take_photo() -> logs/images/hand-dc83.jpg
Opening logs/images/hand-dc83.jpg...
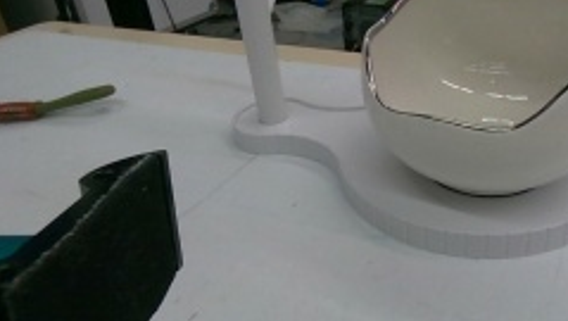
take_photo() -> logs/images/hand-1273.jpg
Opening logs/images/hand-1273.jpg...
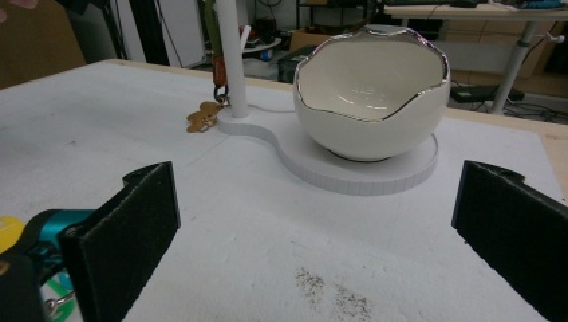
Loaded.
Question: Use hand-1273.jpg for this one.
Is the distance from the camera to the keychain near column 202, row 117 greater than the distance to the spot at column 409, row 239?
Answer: yep

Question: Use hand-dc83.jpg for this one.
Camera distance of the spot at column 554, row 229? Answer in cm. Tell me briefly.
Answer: I'd say 23.6 cm.

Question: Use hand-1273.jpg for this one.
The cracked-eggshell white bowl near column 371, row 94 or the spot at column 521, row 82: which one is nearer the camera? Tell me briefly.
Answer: Pretty sure it's the cracked-eggshell white bowl near column 371, row 94.

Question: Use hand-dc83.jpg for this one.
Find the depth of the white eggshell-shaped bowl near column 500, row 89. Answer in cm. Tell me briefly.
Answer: About 29.4 cm from the camera.

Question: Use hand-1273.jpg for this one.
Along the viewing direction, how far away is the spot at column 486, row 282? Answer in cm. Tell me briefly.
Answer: Estimated at 18.4 cm.

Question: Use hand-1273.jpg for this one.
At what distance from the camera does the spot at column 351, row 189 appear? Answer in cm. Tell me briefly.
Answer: Maybe 25.4 cm.

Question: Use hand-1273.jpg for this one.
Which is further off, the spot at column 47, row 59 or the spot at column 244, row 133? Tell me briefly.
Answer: The spot at column 47, row 59 is farther.

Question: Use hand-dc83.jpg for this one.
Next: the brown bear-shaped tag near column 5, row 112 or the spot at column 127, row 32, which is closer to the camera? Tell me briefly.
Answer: The brown bear-shaped tag near column 5, row 112 is closer.

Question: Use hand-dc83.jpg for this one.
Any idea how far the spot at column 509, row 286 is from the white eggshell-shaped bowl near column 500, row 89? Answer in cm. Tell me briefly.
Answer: I get 12.5 cm.

